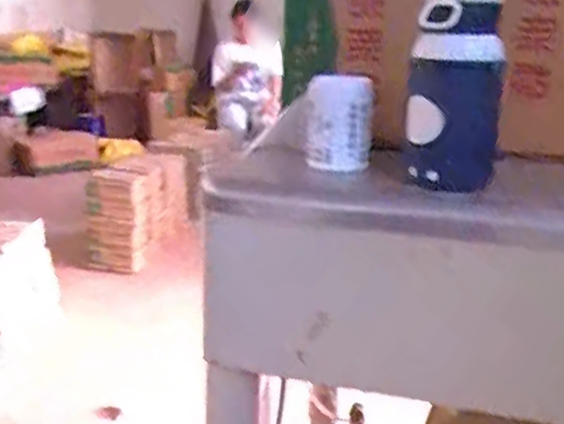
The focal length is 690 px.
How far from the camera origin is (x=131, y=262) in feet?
8.377

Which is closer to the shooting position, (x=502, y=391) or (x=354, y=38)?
(x=502, y=391)

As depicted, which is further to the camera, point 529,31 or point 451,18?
point 529,31

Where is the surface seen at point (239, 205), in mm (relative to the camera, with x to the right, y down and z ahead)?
(-39, -6, 640)

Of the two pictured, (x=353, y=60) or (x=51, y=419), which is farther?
(x=51, y=419)

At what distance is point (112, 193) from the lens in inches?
94.69

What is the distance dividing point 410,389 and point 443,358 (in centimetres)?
4.4

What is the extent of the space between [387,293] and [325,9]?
331 millimetres

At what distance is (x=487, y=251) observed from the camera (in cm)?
62.8

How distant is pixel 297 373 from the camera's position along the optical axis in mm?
668

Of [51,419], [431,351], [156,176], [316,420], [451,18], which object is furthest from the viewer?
[156,176]

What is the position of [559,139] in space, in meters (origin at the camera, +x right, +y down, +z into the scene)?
(0.307, -0.080, 0.761)

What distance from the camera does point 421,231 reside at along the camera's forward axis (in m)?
0.614

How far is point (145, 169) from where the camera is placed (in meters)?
2.372

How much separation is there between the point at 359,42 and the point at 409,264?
0.960 feet

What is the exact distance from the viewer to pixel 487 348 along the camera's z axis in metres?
0.659

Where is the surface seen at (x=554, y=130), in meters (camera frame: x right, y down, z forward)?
(0.301, -0.090, 0.759)

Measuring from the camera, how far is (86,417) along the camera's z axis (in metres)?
1.807

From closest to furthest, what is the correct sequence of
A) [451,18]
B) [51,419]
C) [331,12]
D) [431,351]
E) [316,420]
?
[451,18] < [431,351] < [331,12] < [316,420] < [51,419]

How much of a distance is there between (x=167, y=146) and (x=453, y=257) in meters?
2.145

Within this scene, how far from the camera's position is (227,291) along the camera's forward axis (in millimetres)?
689

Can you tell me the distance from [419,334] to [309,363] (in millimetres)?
108

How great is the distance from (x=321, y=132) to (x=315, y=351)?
212 mm
